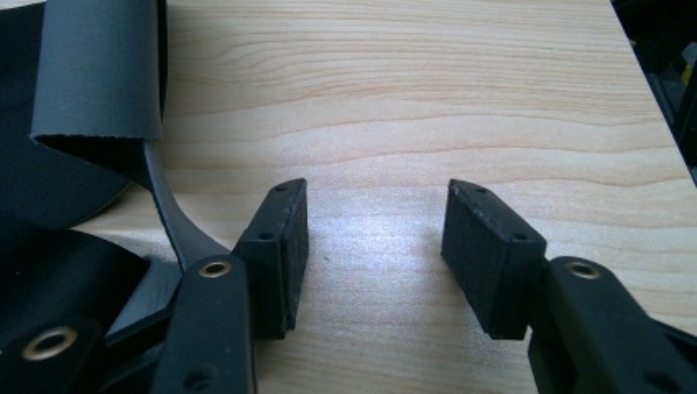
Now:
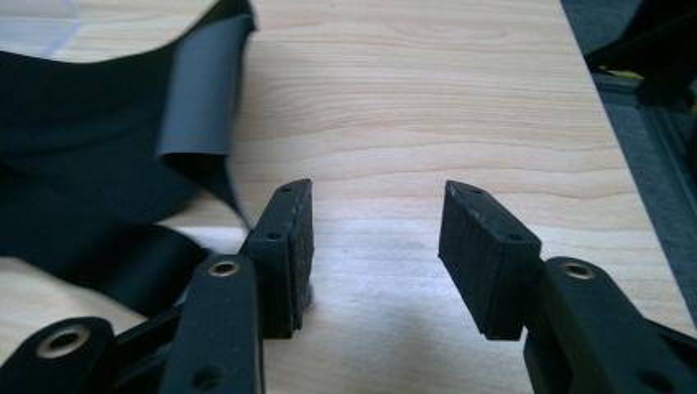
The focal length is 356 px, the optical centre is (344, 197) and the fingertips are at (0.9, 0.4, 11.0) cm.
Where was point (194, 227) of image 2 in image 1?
[131, 229]
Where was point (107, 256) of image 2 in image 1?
[6, 274]
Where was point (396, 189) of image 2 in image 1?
[392, 175]
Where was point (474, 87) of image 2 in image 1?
[485, 45]
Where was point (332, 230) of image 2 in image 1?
[315, 225]
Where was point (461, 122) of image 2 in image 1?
[470, 88]
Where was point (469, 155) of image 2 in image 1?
[482, 130]
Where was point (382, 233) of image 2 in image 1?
[375, 229]
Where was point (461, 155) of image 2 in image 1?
[472, 130]
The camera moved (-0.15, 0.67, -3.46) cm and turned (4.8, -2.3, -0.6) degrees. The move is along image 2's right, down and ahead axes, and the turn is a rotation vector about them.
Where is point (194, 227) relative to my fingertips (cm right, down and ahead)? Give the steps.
In image 1: (131, 229)
Lens distortion: small
With the camera's turn undone = (131, 229) rotated by (-4.8, 2.3, 0.6) degrees = (147, 256)
Shift in x = 147 − 194 = -47 px
Pixels from centre = 147 − 344 = -197 px
Depth = (focal length × move right − pixels from centre × move ahead) / shift = (356 × (-0.15) − (-197) × (-3.46)) / (-47) = (-53.4 − 681.62) / (-47) = -735.02 / (-47) = 15.6 cm
Right of the camera = (x − centre x) × depth / focal length = (194 − 344) × 15.6 / 356 = -6.6 cm
Down from the camera = (y − centre y) × depth / focal length = (227 − 197) × 15.6 / 356 = 1.3 cm
From the fingertips = (right, down, depth) − fingertips = (-6.6, 1.3, 15.6) − (0.9, 0.4, 11.0) = (-7.5, 0.9, 4.6) cm
Would closing now pinch that exact spot? no
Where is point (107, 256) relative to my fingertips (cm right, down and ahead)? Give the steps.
In image 1: (6, 274)
Lens distortion: small
With the camera's turn undone = (6, 274) rotated by (-4.8, 2.3, 0.6) degrees = (25, 299)
Shift in x = 25 − 107 = -82 px
Pixels from centre = 25 − 344 = -319 px
Depth = (focal length × move right − pixels from centre × move ahead) / shift = (356 × (-0.15) − (-319) × (-3.46)) / (-82) = (-53.4 − 1103.74) / (-82) = -1157.14 / (-82) = 14.1 cm
Right of the camera = (x − centre x) × depth / focal length = (107 − 344) × 14.1 / 356 = -9.4 cm
Down from the camera = (y − centre y) × depth / focal length = (256 − 197) × 14.1 / 356 = 2.3 cm
From the fingertips = (right, down, depth) − fingertips = (-9.4, 2.3, 14.1) − (0.9, 0.4, 11.0) = (-10.3, 1.9, 3.1) cm
Would closing now pinch that exact spot? no
